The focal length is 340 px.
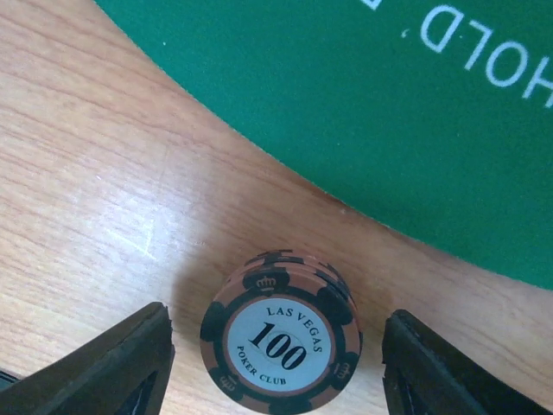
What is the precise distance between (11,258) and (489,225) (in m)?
0.139

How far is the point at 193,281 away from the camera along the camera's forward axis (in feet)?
0.328

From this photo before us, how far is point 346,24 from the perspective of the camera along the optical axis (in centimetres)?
8.3

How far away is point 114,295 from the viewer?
0.102 m

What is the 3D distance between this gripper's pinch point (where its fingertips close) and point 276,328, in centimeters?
1.3

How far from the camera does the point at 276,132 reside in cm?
8.9

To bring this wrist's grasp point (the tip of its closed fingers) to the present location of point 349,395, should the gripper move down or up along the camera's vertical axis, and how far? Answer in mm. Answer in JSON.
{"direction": "down", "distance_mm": 24}

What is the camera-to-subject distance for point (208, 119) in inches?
3.59

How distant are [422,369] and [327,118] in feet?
0.202

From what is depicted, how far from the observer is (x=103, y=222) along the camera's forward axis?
9.8cm

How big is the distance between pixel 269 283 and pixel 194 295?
3.1 cm

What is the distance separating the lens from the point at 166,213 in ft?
0.318

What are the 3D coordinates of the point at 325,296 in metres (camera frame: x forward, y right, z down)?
(0.080, 0.011, 0.021)

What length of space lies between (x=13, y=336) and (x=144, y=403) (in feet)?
0.199

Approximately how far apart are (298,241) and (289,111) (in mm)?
36

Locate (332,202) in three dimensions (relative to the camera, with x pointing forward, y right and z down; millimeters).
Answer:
(93, 15, -1)

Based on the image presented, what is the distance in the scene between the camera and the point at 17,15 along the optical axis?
9.0 centimetres

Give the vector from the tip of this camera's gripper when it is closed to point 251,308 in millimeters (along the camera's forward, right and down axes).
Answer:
(-13, -7, -9)

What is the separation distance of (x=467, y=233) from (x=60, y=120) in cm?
11.6

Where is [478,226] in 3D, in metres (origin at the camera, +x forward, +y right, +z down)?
(0.090, 0.054, 0.005)

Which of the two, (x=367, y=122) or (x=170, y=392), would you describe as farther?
(x=170, y=392)

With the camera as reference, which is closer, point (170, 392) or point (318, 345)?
point (318, 345)

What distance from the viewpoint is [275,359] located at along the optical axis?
0.084 m

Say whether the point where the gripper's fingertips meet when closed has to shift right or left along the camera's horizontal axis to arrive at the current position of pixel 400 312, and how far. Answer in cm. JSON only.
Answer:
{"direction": "right", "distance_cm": 3.0}

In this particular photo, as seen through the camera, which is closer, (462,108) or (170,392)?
(462,108)
